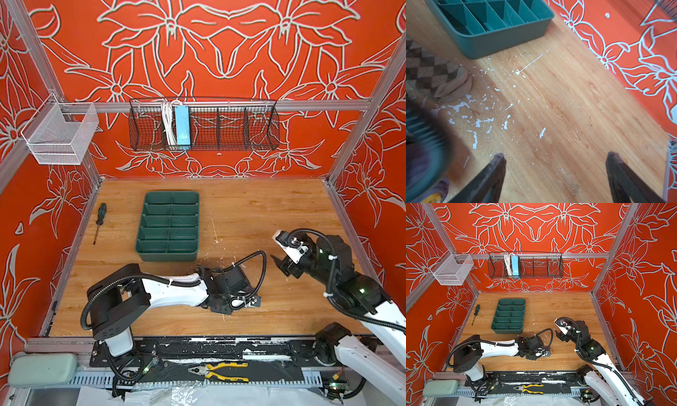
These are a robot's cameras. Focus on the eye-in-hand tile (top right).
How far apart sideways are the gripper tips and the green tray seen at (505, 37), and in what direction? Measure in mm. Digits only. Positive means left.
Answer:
134
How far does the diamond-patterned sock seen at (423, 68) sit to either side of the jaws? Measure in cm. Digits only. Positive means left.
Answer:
28.1
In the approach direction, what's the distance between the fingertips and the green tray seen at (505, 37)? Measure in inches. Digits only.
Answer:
11.9
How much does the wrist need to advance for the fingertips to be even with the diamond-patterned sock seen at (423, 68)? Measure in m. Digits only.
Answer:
0.198
